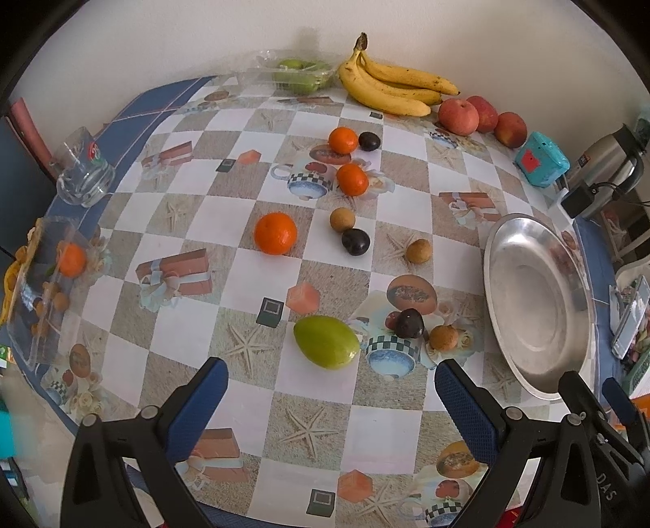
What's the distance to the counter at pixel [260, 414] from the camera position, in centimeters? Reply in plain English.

The counter at pixel [260, 414] sits 18.6 centimeters from the camera.

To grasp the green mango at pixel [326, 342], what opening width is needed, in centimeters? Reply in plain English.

The physical width of the green mango at pixel [326, 342] comes out to 5.0 centimeters.

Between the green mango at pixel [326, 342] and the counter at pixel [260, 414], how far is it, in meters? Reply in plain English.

The green mango at pixel [326, 342] lies at a distance from the counter at pixel [260, 414] of about 0.088 meters.

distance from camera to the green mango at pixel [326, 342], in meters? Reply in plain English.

In camera coordinates, the green mango at pixel [326, 342] has a depth of 0.182 meters.

